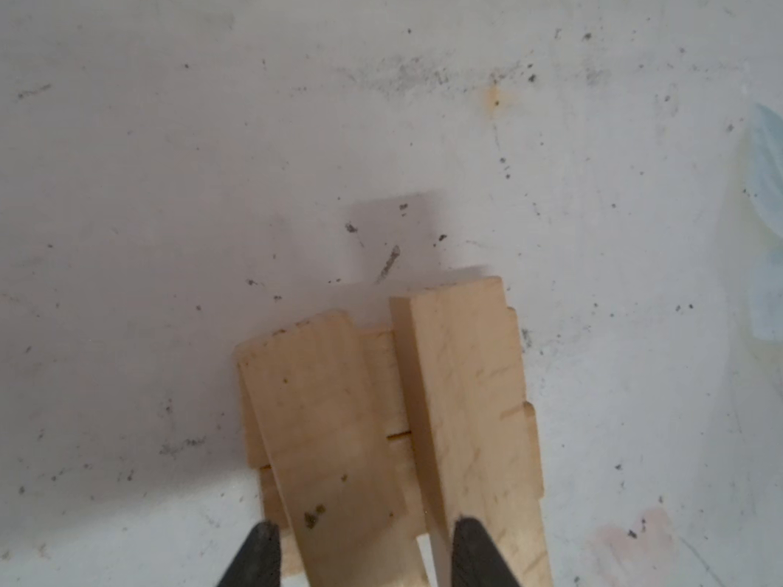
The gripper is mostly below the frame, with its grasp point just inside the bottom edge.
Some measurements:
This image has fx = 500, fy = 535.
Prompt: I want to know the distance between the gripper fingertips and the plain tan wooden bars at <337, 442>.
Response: ~0.8 in

